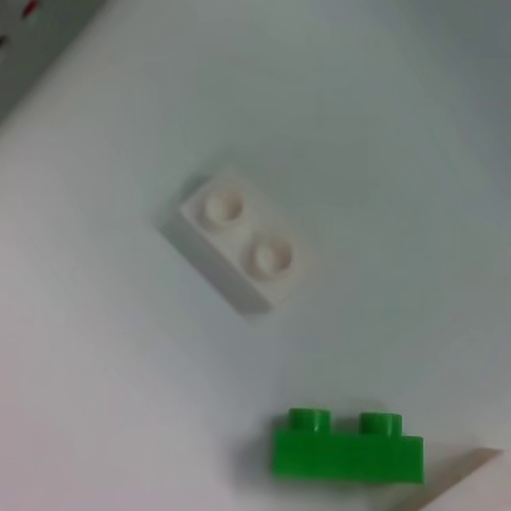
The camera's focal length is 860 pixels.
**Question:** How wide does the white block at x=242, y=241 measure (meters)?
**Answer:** around 0.02 meters

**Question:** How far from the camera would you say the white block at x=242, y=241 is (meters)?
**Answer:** around 0.19 meters

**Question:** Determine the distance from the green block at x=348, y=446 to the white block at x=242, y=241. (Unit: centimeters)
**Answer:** around 5 centimeters

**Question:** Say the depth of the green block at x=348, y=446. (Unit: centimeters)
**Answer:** around 18 centimeters

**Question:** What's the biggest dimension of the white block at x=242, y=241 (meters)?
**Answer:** around 0.03 meters

